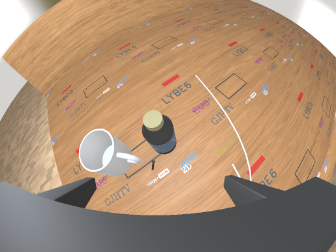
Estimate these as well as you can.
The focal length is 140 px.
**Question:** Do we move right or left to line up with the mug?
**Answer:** Left

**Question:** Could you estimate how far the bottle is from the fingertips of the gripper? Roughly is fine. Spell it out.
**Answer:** Thirteen centimetres

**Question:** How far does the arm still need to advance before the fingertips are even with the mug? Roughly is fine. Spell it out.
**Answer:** Twenty-one centimetres

